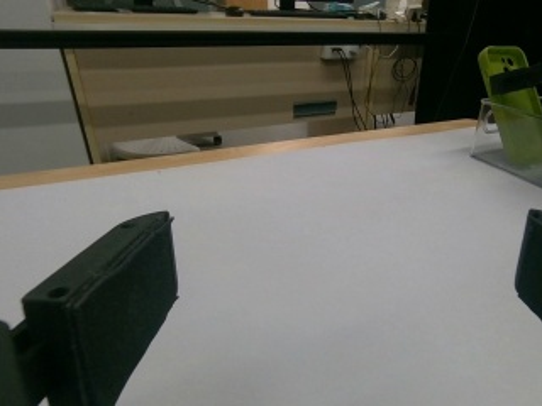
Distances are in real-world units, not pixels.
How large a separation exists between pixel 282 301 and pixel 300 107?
1.45 meters

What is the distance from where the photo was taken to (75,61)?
1.24 meters

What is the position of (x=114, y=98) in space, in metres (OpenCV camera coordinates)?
(-0.542, -0.363, 1.332)

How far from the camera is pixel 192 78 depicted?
138.6cm

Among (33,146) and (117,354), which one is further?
(33,146)

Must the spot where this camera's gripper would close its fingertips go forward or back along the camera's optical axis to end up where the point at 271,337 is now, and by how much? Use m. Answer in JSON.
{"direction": "forward", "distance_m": 0.097}

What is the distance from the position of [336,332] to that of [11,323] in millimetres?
187

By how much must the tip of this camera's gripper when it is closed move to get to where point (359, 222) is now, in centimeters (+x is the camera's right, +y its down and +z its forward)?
(5.8, 1.0, 20.3)

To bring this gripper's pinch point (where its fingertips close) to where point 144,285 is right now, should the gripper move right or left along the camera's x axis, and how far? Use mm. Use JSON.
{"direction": "left", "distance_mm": 47}

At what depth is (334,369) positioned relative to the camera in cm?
18.8

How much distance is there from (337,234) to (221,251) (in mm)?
95

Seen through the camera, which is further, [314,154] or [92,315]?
[314,154]

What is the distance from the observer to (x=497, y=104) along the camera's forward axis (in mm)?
405

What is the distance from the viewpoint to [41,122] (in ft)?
4.15

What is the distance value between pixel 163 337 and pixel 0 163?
1.35 m

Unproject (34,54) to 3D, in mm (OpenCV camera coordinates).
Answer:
(-713, -450, 1180)

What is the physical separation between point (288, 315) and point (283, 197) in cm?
15.7

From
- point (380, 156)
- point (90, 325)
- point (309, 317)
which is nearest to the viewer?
point (90, 325)

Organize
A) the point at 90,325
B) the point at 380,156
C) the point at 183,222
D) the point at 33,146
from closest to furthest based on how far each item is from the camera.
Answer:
the point at 90,325 → the point at 183,222 → the point at 380,156 → the point at 33,146

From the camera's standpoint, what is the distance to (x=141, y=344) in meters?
0.08

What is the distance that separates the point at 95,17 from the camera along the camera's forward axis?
3.909 ft

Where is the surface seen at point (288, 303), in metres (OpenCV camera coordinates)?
(0.012, 0.063, 0.231)

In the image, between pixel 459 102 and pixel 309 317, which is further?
pixel 459 102

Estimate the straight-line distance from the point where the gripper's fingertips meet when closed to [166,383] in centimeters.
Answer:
13.2

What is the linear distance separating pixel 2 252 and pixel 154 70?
1.18 meters

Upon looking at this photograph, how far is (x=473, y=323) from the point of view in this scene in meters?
0.21

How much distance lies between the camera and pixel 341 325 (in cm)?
21.4
